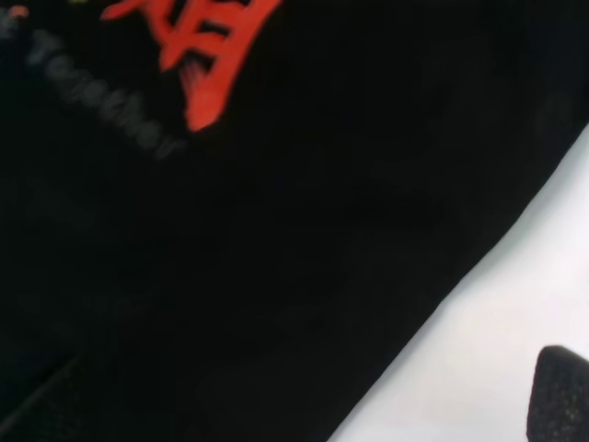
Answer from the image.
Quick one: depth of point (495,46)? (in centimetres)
18.1cm

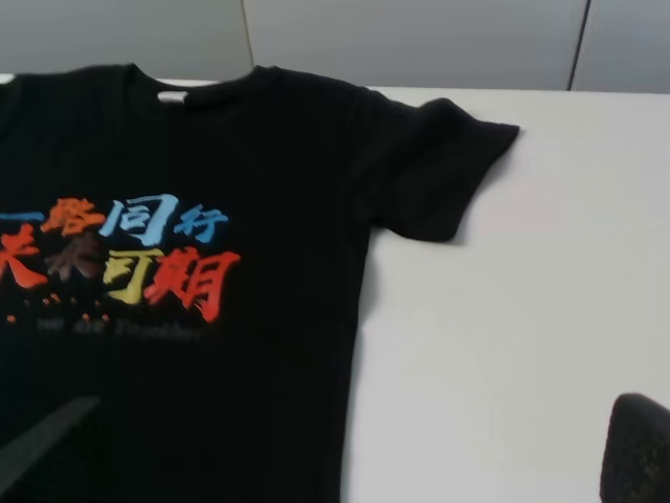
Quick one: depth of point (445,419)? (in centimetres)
40.5cm

